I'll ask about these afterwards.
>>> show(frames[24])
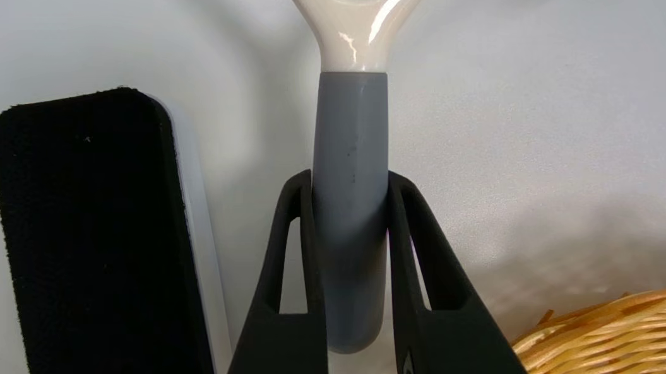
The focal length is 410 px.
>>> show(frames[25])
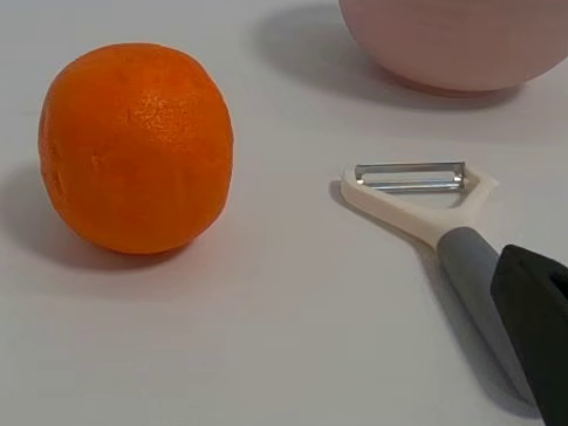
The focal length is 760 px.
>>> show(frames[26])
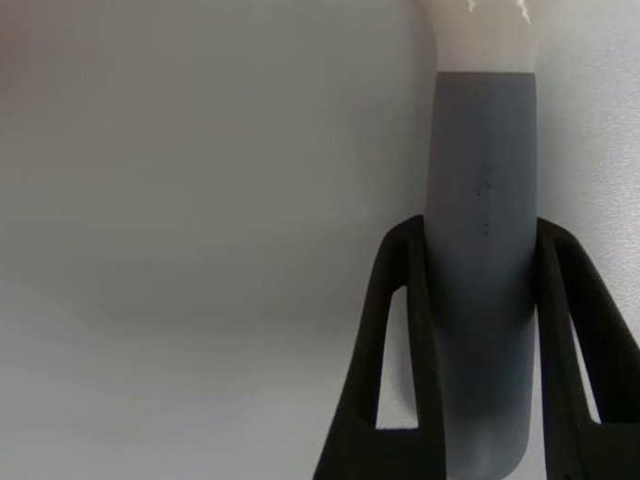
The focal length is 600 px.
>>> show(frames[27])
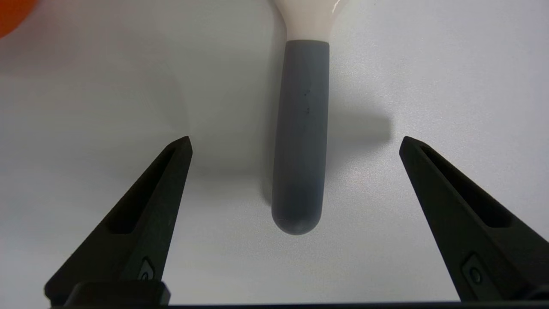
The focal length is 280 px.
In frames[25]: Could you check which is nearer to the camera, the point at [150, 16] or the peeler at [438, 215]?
Should be the peeler at [438, 215].
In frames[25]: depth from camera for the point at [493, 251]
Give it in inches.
Roughly 11.9 inches from the viewpoint.
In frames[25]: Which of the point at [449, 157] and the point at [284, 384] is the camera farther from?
The more distant is the point at [449, 157].
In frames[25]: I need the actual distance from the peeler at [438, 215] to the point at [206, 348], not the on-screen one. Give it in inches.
Best guess: 4.8 inches.
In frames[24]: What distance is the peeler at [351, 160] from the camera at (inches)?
About 4.2 inches.
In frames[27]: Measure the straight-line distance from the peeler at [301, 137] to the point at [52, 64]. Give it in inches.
It's about 4.3 inches.
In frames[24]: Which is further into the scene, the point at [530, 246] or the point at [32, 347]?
I think the point at [530, 246].
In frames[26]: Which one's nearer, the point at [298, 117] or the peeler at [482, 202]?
The peeler at [482, 202].
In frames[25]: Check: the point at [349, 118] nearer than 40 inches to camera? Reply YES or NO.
YES
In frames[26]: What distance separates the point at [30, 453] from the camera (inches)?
Maybe 6.2 inches.
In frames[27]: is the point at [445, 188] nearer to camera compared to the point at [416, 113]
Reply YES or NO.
YES
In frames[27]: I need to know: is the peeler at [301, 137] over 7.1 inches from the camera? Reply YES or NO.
NO
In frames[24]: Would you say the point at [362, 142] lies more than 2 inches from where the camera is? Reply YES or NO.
YES
